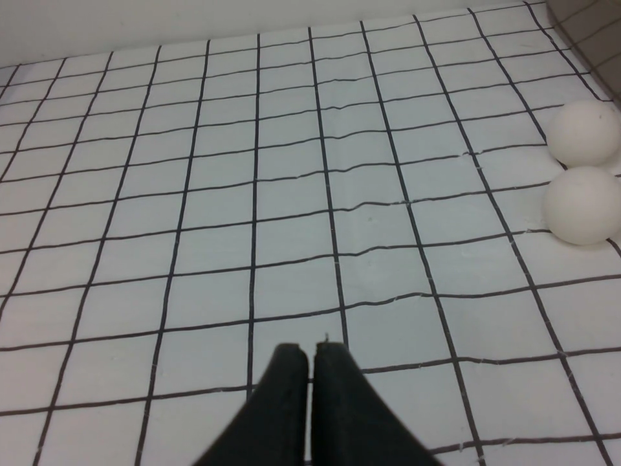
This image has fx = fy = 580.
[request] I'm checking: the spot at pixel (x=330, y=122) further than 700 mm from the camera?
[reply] nope
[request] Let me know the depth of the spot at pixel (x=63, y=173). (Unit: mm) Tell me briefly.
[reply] The spot at pixel (x=63, y=173) lies at roughly 393 mm from the camera.
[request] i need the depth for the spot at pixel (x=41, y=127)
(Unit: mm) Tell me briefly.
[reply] The spot at pixel (x=41, y=127) is at a depth of 440 mm.
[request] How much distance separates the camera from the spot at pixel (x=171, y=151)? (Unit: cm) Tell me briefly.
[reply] The distance between the lens and the spot at pixel (x=171, y=151) is 39.8 cm.
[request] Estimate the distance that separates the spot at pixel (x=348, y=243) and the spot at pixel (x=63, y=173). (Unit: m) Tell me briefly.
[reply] The distance from the spot at pixel (x=348, y=243) to the spot at pixel (x=63, y=173) is 0.208 m.
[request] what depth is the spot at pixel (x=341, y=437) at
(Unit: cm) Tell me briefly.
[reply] Seen from the camera, the spot at pixel (x=341, y=437) lies at a depth of 8.0 cm.
